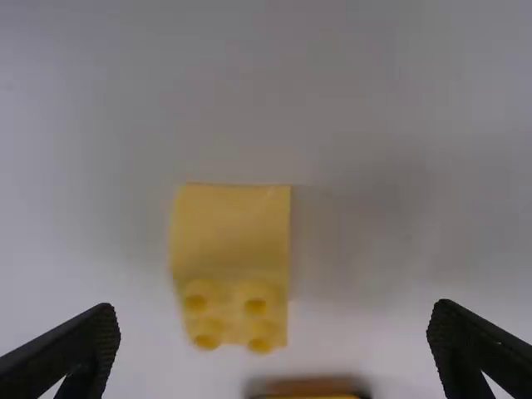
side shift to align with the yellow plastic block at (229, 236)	12 mm left
